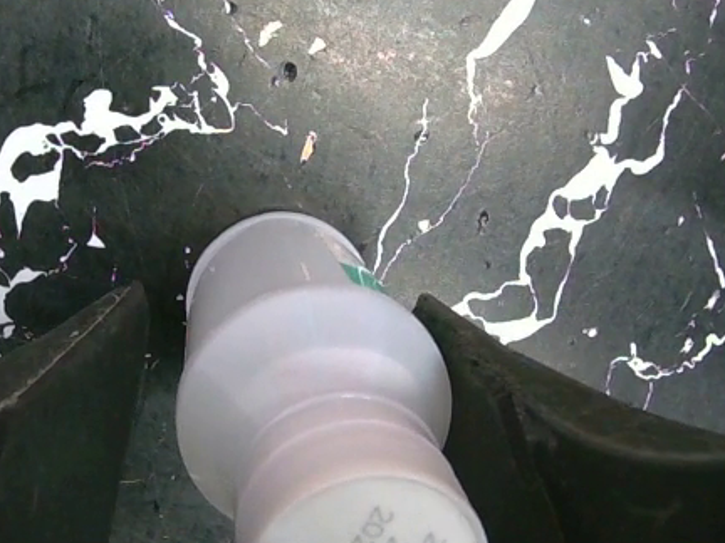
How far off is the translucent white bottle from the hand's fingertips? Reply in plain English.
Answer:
6.1 cm from the fingertips.
